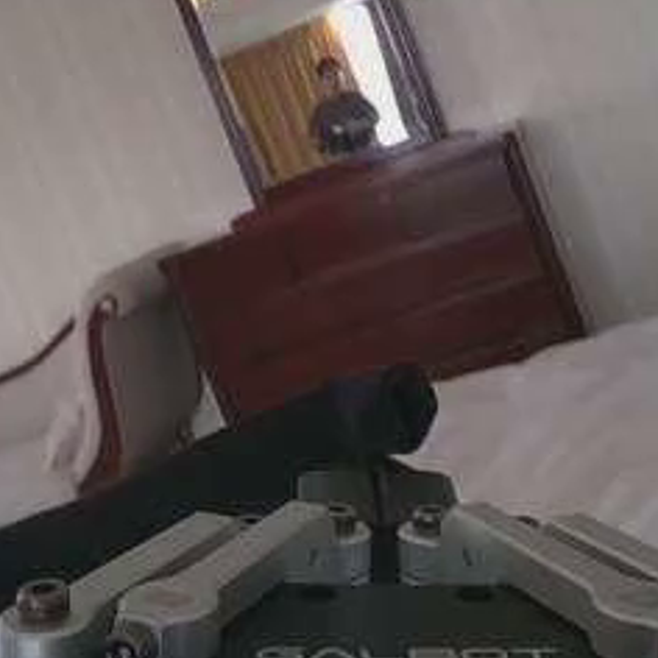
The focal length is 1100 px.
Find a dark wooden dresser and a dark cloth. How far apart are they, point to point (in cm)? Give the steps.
Dark wooden dresser: pixel (414, 257), depth ~ 326.0 cm
Dark cloth: pixel (344, 121), depth ~ 370.1 cm
Difference in the image plane ~ 49.6 cm
Depth difference = 370.1 - 326.0 = 44.1 cm
Distance = sqrt(difference in the image plane**2 + depth difference**2) = sqrt(49.6**2 + 44.1**2) = 66.4 cm
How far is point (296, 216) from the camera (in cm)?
332.1
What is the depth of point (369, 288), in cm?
330.3
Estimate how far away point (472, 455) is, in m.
1.341
